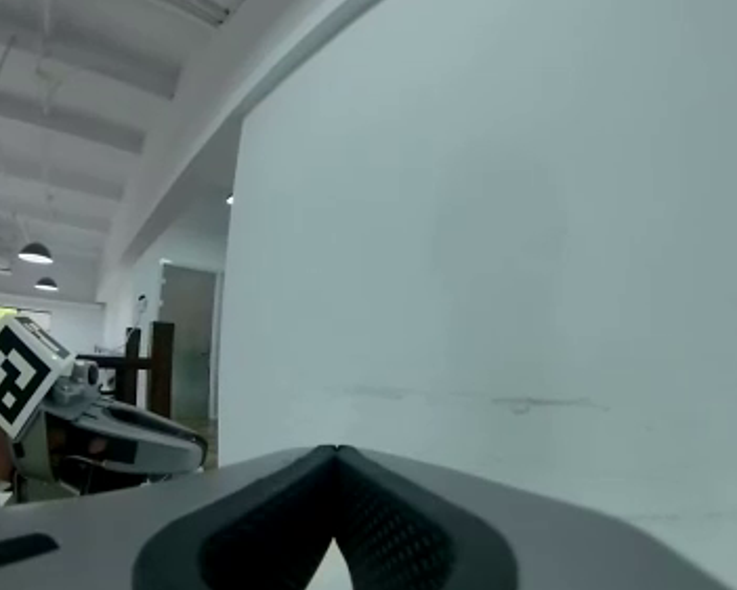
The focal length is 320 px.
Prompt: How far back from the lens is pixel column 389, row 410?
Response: 21.8 inches or so.

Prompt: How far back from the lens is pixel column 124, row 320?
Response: 135.2 inches or so.

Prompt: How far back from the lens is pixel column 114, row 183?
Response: 143.7 inches or so.

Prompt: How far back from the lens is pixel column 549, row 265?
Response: 16.6 inches or so.

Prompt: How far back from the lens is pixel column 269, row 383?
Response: 31.6 inches or so.

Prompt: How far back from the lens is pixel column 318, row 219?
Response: 30.1 inches or so.

